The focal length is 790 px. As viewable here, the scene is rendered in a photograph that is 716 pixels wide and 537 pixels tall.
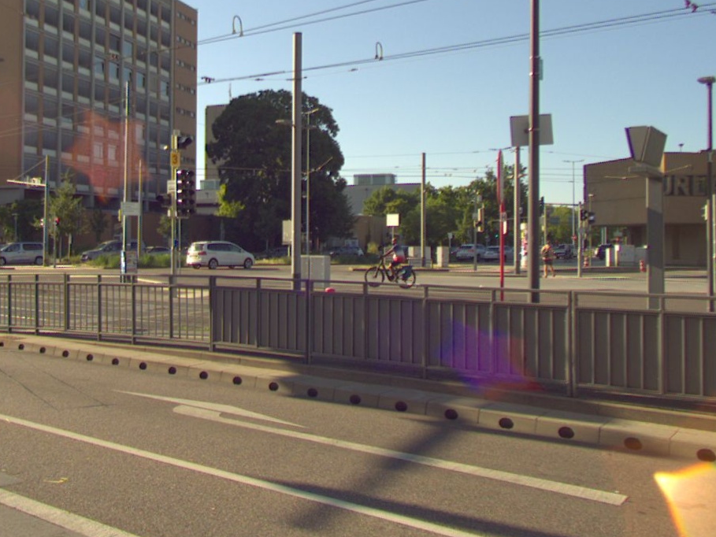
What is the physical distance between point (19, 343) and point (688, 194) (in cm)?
5456

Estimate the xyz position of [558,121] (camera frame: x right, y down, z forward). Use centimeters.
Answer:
(190, -142, 823)

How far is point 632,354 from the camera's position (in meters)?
7.58

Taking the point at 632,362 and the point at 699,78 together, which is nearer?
the point at 632,362

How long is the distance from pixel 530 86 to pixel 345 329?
3.12m

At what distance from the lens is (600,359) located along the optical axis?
25.2ft

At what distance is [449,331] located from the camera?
8.39 m

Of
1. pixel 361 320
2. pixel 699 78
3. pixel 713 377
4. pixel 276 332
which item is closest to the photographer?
pixel 713 377

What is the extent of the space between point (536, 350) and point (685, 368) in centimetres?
120

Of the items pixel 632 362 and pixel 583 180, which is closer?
pixel 632 362

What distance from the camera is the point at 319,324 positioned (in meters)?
9.10

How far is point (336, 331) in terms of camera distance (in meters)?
9.03

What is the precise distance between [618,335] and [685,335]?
0.50 m

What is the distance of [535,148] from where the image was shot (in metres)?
8.03

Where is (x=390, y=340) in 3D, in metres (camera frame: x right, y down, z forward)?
(0.31, 0.74, 8.68)

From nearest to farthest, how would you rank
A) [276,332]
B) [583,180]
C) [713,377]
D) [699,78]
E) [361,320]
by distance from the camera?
[713,377]
[361,320]
[276,332]
[699,78]
[583,180]

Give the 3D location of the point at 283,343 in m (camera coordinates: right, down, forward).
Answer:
(-0.88, 0.85, 9.23)

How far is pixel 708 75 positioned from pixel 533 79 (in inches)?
403

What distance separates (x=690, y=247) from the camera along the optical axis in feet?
201

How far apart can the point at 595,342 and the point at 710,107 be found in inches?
441

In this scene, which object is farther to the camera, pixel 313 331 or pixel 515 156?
pixel 515 156

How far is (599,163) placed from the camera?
2521 inches

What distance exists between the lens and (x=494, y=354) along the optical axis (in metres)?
8.13
